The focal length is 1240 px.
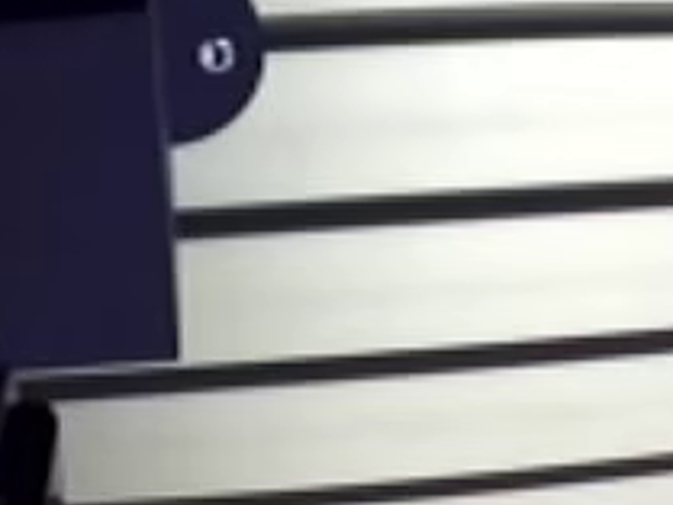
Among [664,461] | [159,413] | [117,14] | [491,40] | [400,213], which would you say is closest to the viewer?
[117,14]

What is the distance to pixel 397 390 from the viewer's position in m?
0.346

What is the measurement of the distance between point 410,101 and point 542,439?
12.2cm

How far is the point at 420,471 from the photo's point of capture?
1.197 ft

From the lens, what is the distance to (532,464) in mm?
369

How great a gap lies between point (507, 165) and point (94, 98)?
0.132m

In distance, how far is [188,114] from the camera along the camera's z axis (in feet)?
0.890

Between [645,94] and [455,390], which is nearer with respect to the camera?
[645,94]

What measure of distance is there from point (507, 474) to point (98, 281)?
0.629 ft

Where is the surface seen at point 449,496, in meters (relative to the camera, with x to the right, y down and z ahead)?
(0.035, 0.075, 0.375)

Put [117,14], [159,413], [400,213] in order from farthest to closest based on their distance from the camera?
1. [159,413]
2. [400,213]
3. [117,14]

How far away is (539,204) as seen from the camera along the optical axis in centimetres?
32.1

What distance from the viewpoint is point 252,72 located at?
0.272m

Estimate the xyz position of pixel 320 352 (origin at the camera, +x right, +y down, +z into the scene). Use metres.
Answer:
(-0.004, 0.027, 0.335)

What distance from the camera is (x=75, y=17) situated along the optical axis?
0.198 m

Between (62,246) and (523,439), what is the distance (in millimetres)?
185

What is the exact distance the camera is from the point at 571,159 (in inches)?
12.21

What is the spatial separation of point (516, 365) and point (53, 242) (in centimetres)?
16.7

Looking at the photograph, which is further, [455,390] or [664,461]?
[664,461]

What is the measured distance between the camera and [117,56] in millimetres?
203

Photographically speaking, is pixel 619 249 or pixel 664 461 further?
pixel 664 461

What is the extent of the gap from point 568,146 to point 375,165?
0.050 meters

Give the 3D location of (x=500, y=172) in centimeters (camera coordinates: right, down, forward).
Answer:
(4.1, -2.0, 31.0)
